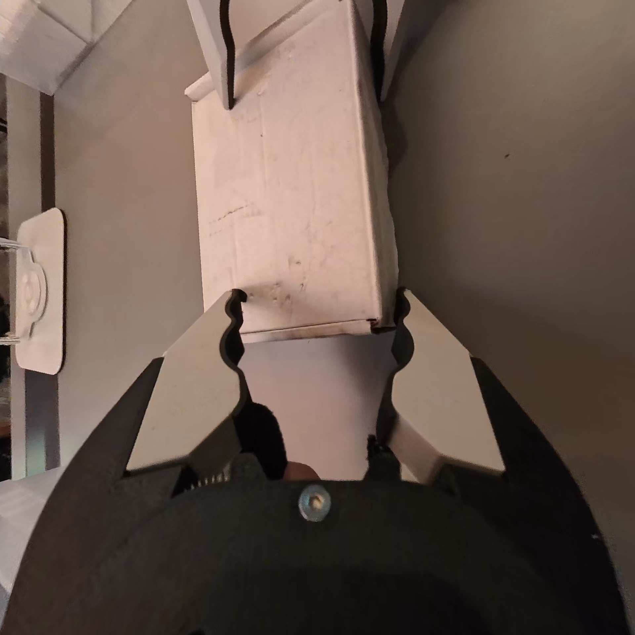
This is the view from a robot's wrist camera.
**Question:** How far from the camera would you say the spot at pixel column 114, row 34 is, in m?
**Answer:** approx. 0.305 m

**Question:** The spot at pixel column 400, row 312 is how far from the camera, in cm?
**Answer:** approx. 12.5 cm

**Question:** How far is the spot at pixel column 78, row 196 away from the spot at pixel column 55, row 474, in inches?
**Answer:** approx. 13.4 in

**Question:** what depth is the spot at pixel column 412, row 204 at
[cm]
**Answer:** approx. 15.3 cm

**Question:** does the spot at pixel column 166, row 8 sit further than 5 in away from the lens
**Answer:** yes

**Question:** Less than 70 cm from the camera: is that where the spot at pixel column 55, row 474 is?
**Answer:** yes

